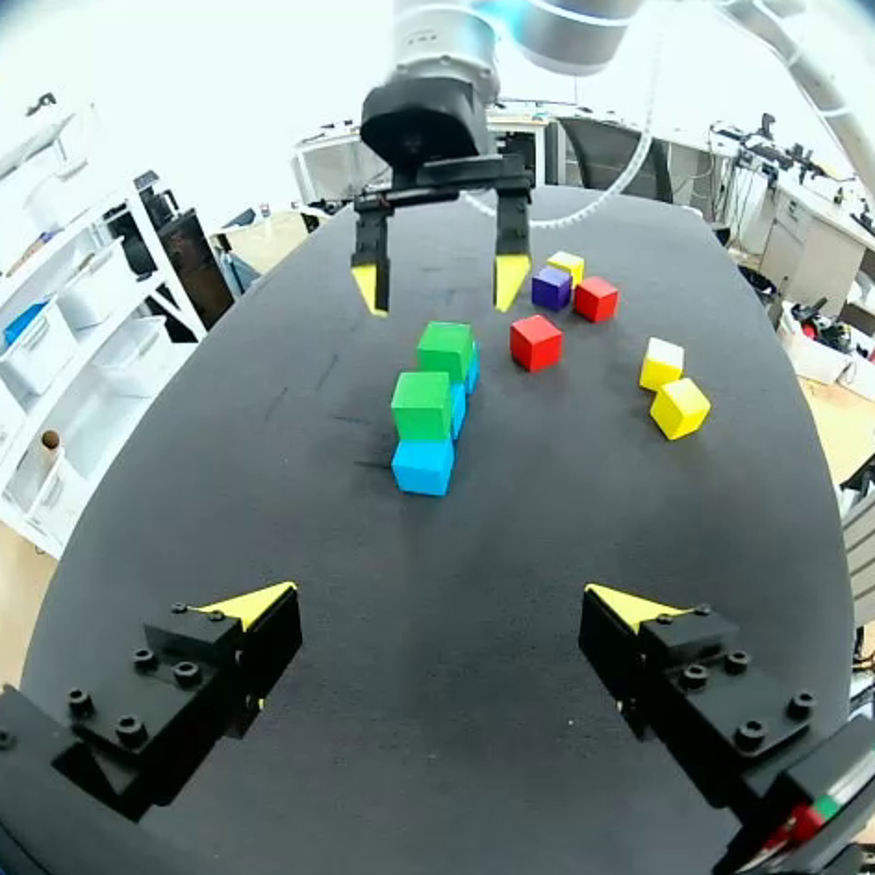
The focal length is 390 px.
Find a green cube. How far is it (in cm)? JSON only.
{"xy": [423, 403], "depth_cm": 21.8}
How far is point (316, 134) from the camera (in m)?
2.143
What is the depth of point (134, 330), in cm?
128.8
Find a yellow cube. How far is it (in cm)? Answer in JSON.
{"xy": [683, 406], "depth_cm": 23.0}
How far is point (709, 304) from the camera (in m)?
0.350
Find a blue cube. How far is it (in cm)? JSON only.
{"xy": [423, 466], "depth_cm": 22.8}
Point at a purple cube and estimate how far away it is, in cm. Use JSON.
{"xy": [551, 282], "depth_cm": 33.4}
